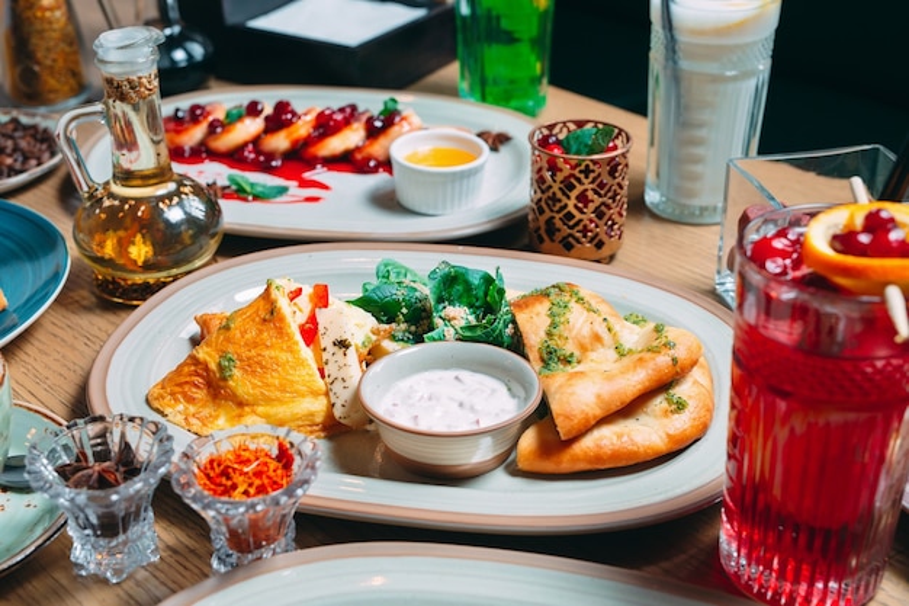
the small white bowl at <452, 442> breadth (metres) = 0.084
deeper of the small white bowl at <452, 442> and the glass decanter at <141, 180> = glass decanter
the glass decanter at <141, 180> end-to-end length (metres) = 0.157
